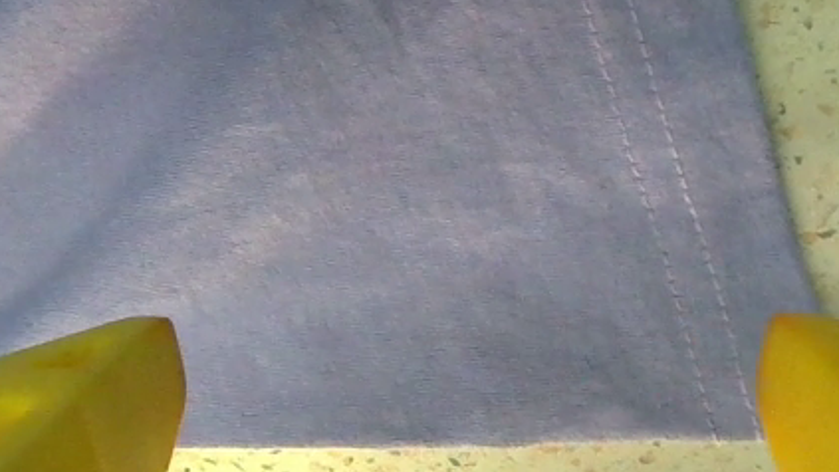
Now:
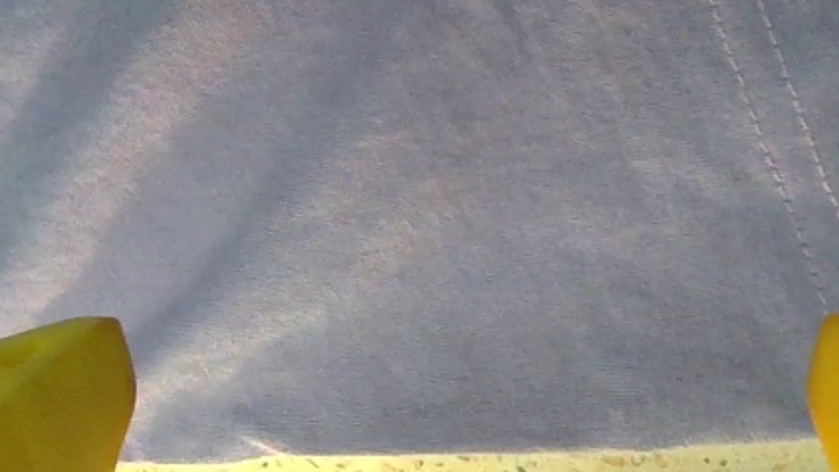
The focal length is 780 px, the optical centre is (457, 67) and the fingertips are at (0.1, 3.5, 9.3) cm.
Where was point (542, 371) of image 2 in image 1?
[407, 368]
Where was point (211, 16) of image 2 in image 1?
out of view
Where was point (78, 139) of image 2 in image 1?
out of view
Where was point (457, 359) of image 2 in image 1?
[322, 354]
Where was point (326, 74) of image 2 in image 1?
[198, 60]
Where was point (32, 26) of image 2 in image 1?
out of view
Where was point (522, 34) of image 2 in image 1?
[399, 31]
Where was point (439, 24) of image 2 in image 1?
[315, 16]
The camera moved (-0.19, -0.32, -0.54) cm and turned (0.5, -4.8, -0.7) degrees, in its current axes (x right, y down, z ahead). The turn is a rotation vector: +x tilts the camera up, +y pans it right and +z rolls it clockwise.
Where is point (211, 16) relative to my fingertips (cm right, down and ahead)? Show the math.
Same point in image 1: out of view, so can't triangulate
Depth: about 14.9 cm
Right of the camera = (x - centre x) * depth / focal length = (211 - 457) * 14.9 / 780 = -4.7 cm
Down from the camera = (y - centre y) * depth / focal length = (16 - 67) * 14.9 / 780 = -1.0 cm
Offset = (right, down, depth) - fingertips = (-4.7, -1.0, 14.9) - (0.1, 3.5, 9.3) = (-4.8, -4.5, 5.6) cm
Between the fingers? no
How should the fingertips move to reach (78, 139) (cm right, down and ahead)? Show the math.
Same point in image 1: out of view, so can't triangulate
Depth: about 17.1 cm
Right of the camera = (x - centre x) * depth / focal length = (78 - 457) * 17.1 / 780 = -8.3 cm
Down from the camera = (y - centre y) * depth / focal length = (139 - 67) * 17.1 / 780 = 1.6 cm
Offset = (right, down, depth) - fingertips = (-8.3, 1.6, 17.1) - (0.1, 3.5, 9.3) = (-8.4, -1.9, 7.8) cm
Between the fingers? no
